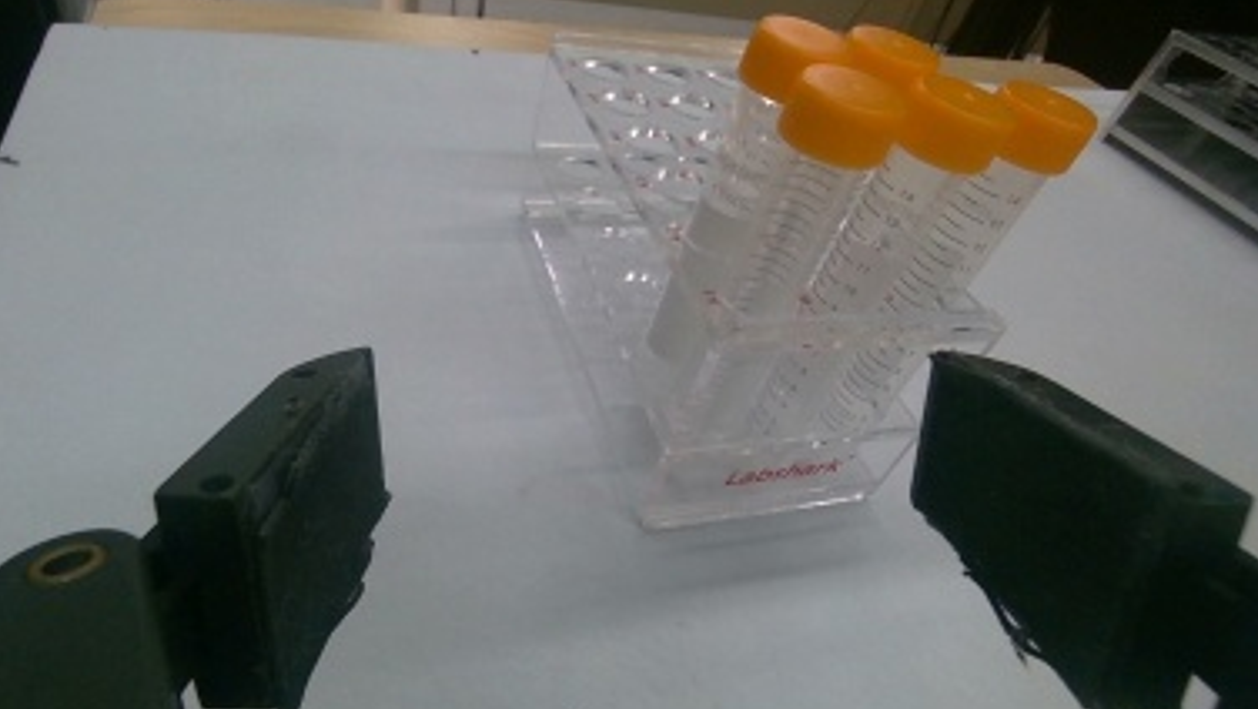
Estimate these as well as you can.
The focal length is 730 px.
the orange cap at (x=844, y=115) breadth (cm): 2.0
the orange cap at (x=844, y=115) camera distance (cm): 12.7
